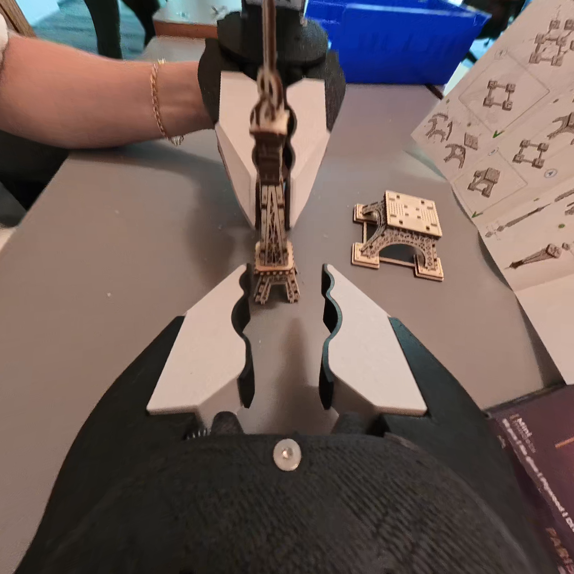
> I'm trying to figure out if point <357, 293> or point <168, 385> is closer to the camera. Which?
Point <168, 385>
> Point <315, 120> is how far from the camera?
145mm
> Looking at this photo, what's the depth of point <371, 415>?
63mm
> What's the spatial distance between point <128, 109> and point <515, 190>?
402mm
